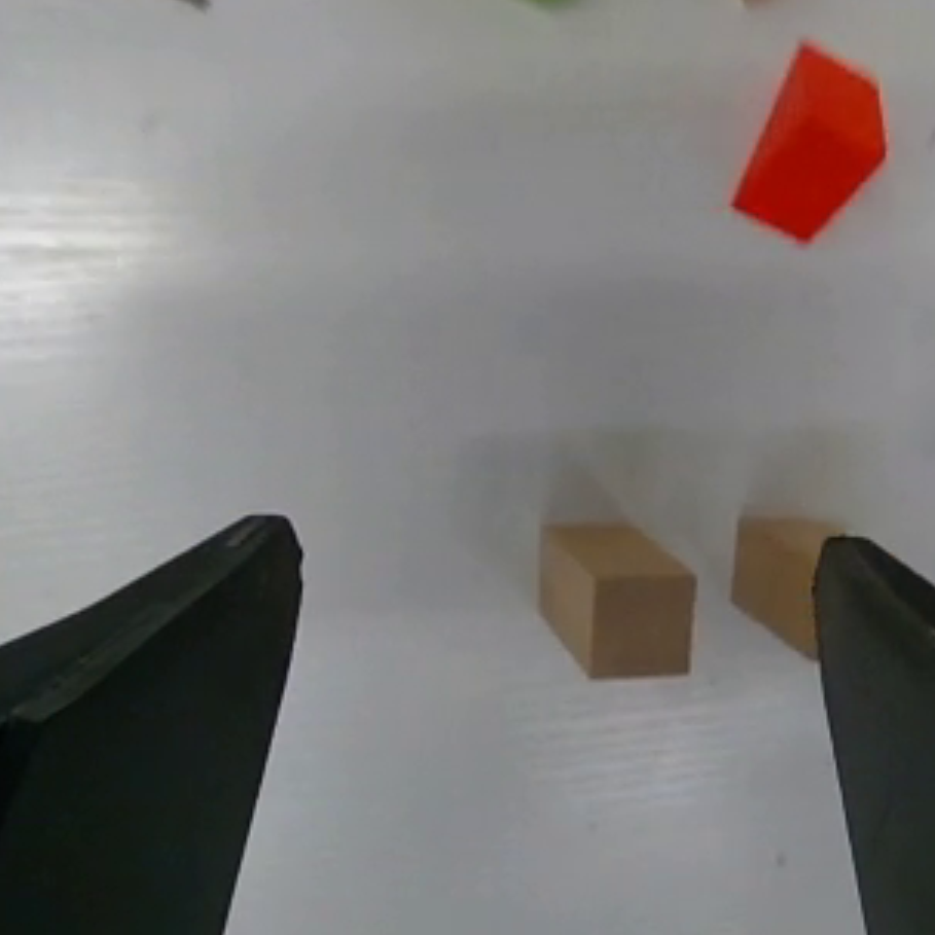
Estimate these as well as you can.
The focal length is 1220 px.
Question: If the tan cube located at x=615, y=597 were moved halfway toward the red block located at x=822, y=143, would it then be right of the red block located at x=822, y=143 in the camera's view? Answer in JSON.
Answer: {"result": "no"}

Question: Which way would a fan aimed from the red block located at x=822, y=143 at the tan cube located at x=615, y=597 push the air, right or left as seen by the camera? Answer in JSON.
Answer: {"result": "left"}

